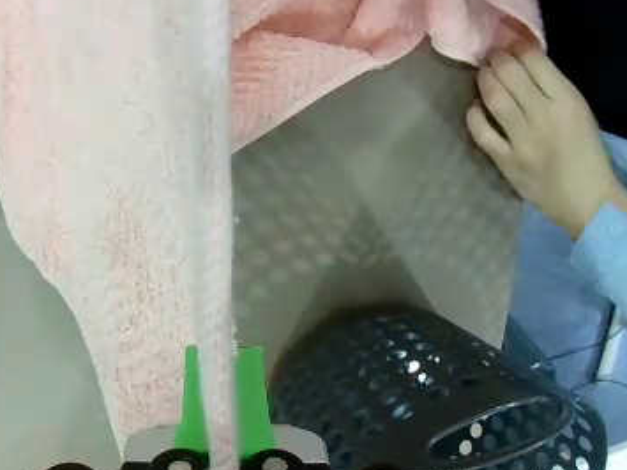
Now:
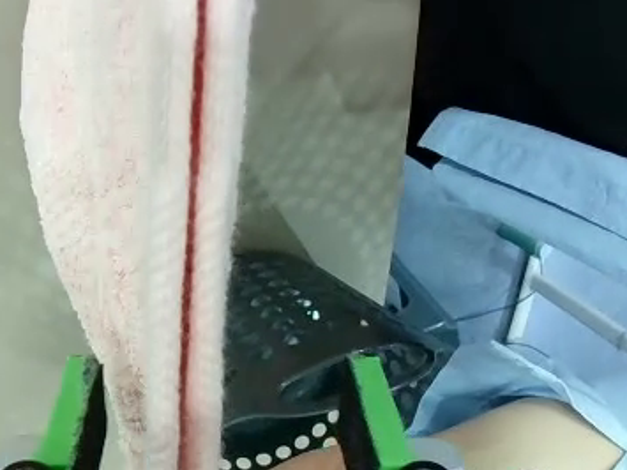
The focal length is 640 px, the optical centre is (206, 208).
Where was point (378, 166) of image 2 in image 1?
[498, 214]
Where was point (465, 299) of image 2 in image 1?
[558, 337]
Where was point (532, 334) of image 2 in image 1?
[620, 370]
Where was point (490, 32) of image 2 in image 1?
[605, 80]
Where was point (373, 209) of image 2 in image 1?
[493, 256]
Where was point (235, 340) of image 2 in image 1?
[374, 394]
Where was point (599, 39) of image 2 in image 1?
out of view
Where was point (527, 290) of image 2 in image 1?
[616, 327]
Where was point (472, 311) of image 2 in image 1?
[565, 349]
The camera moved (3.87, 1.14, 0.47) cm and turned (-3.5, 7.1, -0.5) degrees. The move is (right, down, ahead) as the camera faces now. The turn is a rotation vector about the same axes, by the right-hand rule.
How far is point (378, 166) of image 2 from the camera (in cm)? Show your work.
Match in image 1: (498, 214)
Lens distortion: too large to triangulate
Depth by eye ≈ 54.2 cm
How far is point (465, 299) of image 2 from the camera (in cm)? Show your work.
Match in image 1: (558, 337)
Lens distortion: too large to triangulate
Depth by eye ≈ 178.7 cm
